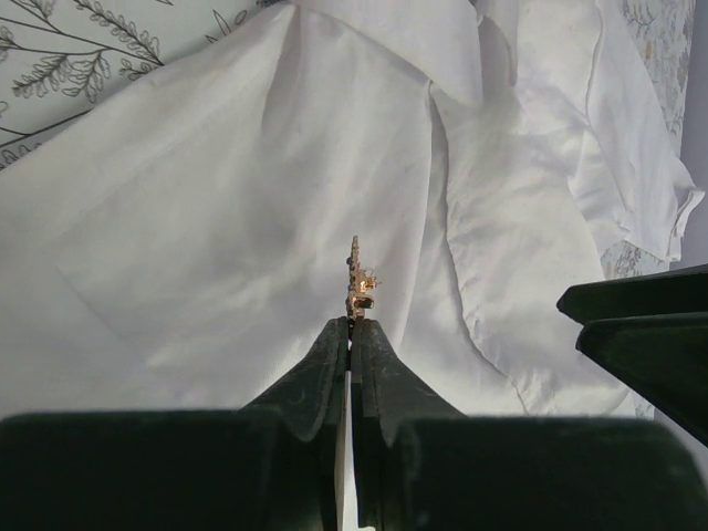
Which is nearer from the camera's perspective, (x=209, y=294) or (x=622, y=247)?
(x=209, y=294)

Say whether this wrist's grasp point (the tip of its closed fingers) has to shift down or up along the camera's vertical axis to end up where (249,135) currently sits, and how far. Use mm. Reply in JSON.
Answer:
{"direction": "up", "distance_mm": 67}

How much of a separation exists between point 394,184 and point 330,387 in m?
0.153

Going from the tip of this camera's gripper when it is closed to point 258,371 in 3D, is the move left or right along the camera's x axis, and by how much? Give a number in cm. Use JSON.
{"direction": "left", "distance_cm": 3.7}

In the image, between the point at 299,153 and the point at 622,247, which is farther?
the point at 622,247

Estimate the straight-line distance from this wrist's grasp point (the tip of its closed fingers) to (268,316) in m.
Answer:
0.048

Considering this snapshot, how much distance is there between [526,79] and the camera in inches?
12.09

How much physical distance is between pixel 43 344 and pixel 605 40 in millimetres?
441

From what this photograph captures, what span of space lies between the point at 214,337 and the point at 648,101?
54.6 centimetres

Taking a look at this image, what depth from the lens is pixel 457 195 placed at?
266 mm

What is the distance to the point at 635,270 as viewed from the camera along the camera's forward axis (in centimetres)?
56.8

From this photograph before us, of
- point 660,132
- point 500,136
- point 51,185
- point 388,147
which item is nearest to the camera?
point 51,185

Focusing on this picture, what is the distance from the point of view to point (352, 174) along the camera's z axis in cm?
20.6

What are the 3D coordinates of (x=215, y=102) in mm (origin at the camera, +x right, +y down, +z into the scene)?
(-47, -55, 162)

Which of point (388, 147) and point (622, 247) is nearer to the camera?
point (388, 147)

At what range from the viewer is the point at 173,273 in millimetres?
157

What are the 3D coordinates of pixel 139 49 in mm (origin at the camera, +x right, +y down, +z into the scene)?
(-65, -65, 145)

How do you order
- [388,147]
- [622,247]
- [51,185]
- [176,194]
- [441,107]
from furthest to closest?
[622,247]
[441,107]
[388,147]
[176,194]
[51,185]

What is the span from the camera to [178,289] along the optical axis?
0.159m

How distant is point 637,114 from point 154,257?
53.3cm

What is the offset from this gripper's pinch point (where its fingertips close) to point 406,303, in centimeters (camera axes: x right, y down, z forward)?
(2.6, -0.1, 9.0)

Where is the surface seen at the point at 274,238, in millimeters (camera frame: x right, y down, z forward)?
(-30, -10, 183)

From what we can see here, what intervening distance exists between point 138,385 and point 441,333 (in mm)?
171

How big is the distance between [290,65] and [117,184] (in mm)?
77

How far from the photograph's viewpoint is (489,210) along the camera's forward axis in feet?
0.964

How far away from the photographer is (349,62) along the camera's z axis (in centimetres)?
18.5

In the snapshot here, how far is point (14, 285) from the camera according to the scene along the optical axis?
0.419 feet
